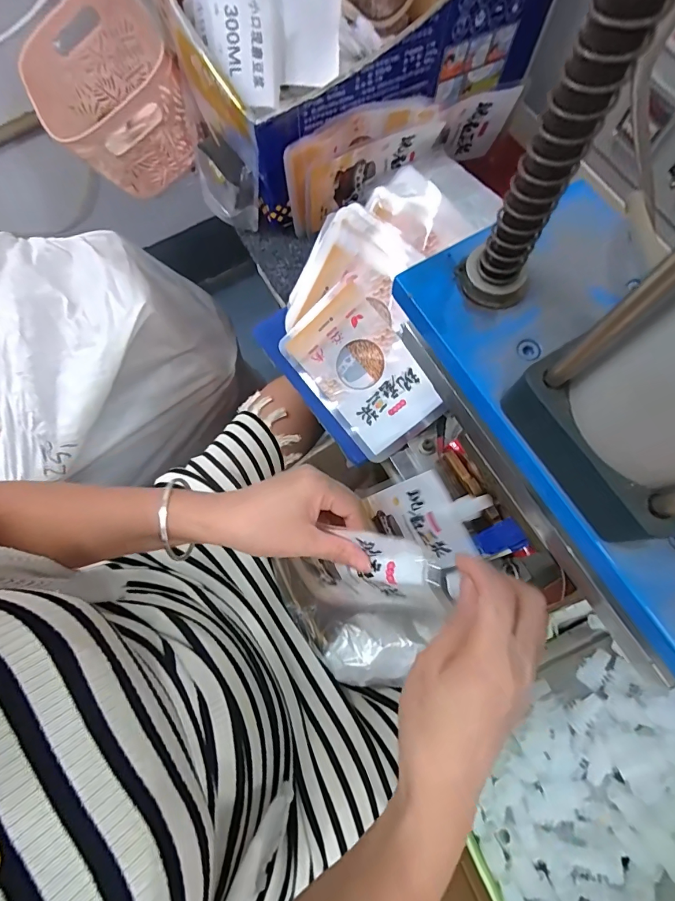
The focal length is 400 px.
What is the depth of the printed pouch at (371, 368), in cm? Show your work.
Opposite edges: (322, 298), (427, 426)
Physical size ≈ 16.9 cm
Size in the image = sqrt((427 - 322)^2 + (426 - 298)^2) = 166 px
Distance from the camera = focal length * physical size / size in the image = 400 * 16.9 / 166 = 40.7 cm
